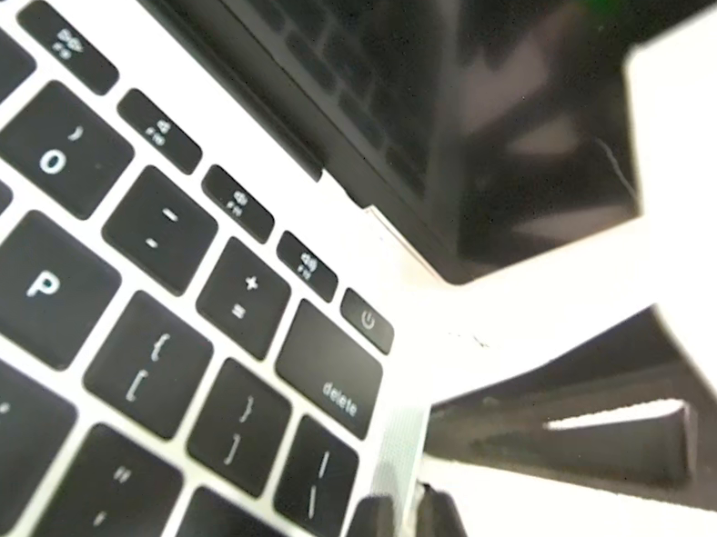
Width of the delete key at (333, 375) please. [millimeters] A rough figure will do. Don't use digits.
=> Fifteen millimetres.
